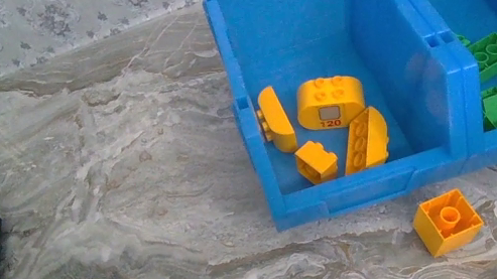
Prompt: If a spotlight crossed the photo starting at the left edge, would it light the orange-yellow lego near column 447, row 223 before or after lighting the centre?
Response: After.

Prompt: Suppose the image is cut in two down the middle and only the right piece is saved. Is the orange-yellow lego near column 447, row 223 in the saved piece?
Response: Yes.

